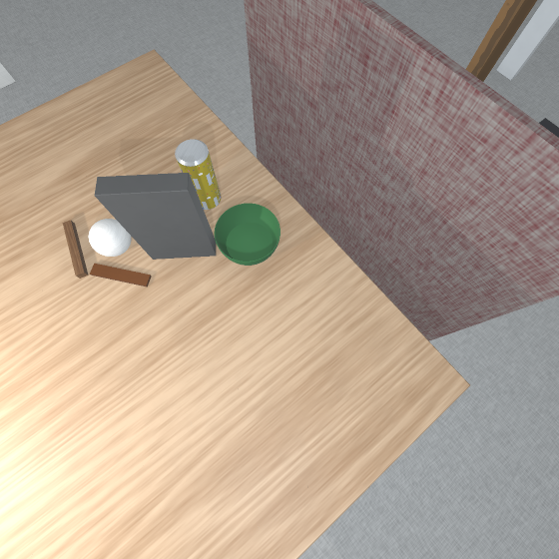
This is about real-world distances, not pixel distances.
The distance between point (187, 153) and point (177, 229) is 12.3 centimetres.
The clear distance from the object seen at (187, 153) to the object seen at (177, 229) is 6.9 centimetres.
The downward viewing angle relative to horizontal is 70°.
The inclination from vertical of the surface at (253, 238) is 90°.
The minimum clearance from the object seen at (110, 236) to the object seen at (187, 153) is 12.8 centimetres.
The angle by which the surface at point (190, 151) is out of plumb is 90°.
